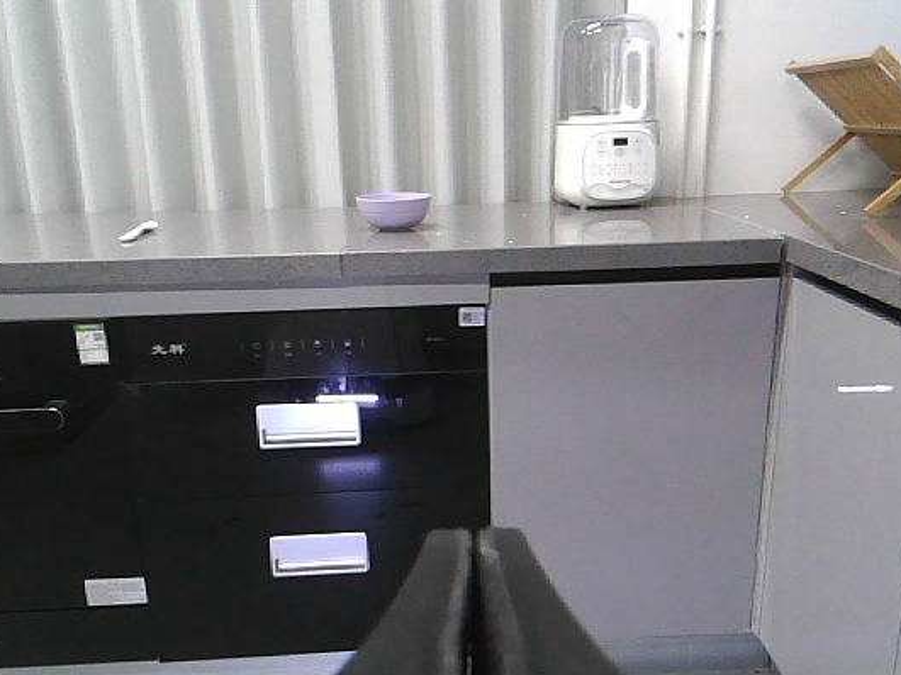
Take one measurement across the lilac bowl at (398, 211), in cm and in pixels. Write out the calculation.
Physical span ≈ 12.3 cm
Opposite edges: (358, 211), (428, 211)
Span in the image = 428 − 358 = 70 px
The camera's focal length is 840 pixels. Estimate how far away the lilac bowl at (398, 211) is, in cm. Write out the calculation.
Depth = focal length × physical span / span in the image = 840 × 12.3 / 70 = 147.6 cm
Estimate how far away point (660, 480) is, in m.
1.406
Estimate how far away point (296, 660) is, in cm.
147.6
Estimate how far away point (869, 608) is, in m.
1.122
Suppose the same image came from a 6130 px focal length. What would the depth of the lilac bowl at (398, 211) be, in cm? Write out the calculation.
Depth = focal length × physical span / span in the image = 6130 × 12.3 / 70 = 1077.1 cm
